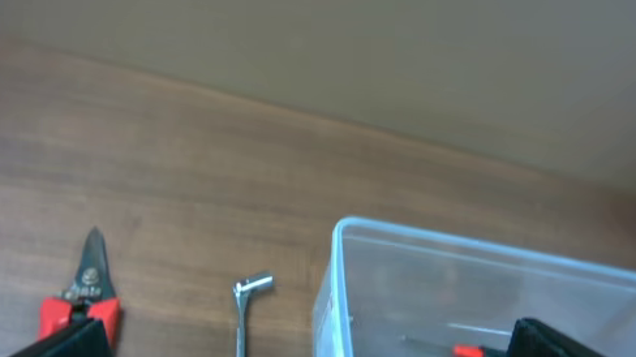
> To pass between the pliers located at (86, 300) and the metal socket wrench located at (257, 283) without going around either, which side of the pliers located at (86, 300) should the fingers skim past, left or right?
1. right 2. left
1
> If the image's left-right axis were reversed, which side of the pliers located at (86, 300) would the metal socket wrench located at (257, 283) be on: right or left?
1. left 2. right
1
